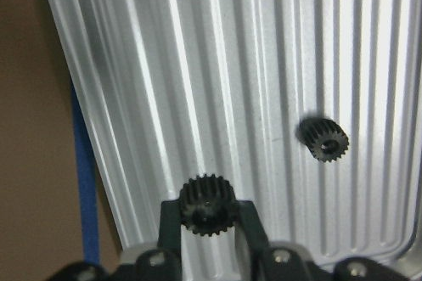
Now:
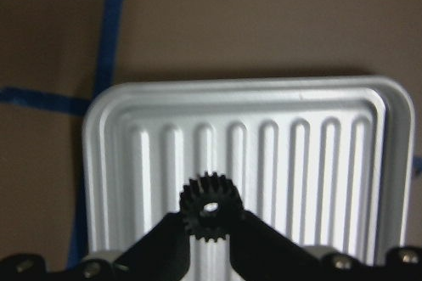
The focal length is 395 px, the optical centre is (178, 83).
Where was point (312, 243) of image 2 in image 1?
[351, 89]
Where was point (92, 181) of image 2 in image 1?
[74, 44]
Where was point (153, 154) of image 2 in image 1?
[141, 3]
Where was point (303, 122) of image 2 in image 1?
out of view
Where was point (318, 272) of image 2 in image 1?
on the gripper
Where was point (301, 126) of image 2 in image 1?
out of view
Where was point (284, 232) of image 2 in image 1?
[315, 79]
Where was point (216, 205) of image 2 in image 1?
moved
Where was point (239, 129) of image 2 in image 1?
out of view
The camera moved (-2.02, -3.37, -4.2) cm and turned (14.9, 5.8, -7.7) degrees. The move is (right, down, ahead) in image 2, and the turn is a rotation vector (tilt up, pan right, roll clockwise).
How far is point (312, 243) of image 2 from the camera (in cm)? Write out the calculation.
Same point in image 1: (351, 89)
Lens distortion: small
With the camera's turn undone = (351, 89) rotated by (-14.9, -5.8, 7.7) degrees = (302, 213)
Shift in y = 213 - 243 = -30 px
Pixels from centre = 213 - 83 = 130 px
Depth = (focal length × move down - pixels from centre × move ahead) / shift = (395 × (-3.37) - 130 × (-4.2)) / (-30) = (-1331.15 - (-546)) / (-30) = -785.15 / (-30) = 26.2 cm
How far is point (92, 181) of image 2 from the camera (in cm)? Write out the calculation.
Same point in image 1: (74, 44)
Lens distortion: small
With the camera's turn undone = (74, 44) rotated by (-14.9, -5.8, 7.7) degrees = (29, 131)
Shift in x = 29 - 92 = -63 px
Pixels from centre = 29 - 178 = -149 px
Depth = (focal length × move right - pixels from centre × move ahead) / shift = (395 × (-2.02) - (-149) × (-4.2)) / (-63) = (-797.9 - 625.8) / (-63) = -1423.7 / (-63) = 22.6 cm
